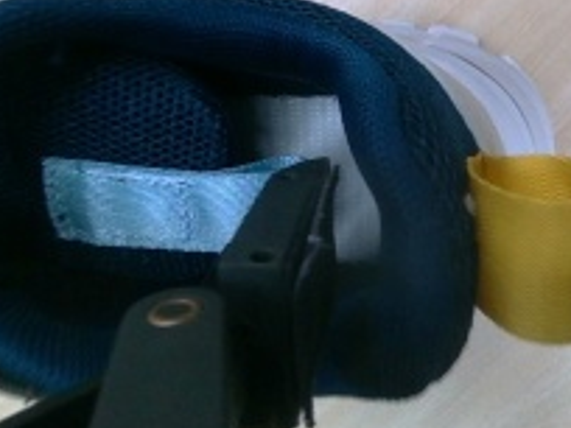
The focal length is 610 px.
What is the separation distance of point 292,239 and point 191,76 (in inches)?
1.60

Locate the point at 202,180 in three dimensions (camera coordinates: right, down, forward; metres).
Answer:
(-0.014, -0.006, 0.108)

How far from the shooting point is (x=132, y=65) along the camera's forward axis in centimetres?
10.3

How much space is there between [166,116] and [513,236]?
6.0 cm

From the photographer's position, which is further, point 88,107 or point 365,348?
point 88,107

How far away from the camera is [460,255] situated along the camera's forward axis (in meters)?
0.083

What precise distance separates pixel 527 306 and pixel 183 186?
0.060m

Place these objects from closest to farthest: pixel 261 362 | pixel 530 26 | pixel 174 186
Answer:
1. pixel 261 362
2. pixel 174 186
3. pixel 530 26

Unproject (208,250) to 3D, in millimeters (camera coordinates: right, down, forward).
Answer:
(-13, 6, 115)

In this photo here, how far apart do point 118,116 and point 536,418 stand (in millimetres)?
153

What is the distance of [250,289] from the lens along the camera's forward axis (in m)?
0.073

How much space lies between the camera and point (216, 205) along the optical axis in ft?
0.362

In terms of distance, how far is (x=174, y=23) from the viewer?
9.4cm

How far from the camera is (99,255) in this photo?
0.116 m

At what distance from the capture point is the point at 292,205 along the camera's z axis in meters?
0.087

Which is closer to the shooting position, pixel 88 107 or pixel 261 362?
pixel 261 362

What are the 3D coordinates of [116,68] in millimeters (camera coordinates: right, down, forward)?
(-27, -24, 104)

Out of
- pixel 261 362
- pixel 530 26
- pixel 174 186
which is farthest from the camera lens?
pixel 530 26

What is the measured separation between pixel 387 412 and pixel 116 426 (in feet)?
0.489

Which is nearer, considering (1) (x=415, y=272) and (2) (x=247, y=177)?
(1) (x=415, y=272)

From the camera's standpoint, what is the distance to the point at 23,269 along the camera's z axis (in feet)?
0.358

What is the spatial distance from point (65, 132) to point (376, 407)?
4.87 inches

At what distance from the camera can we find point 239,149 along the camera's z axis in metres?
0.118
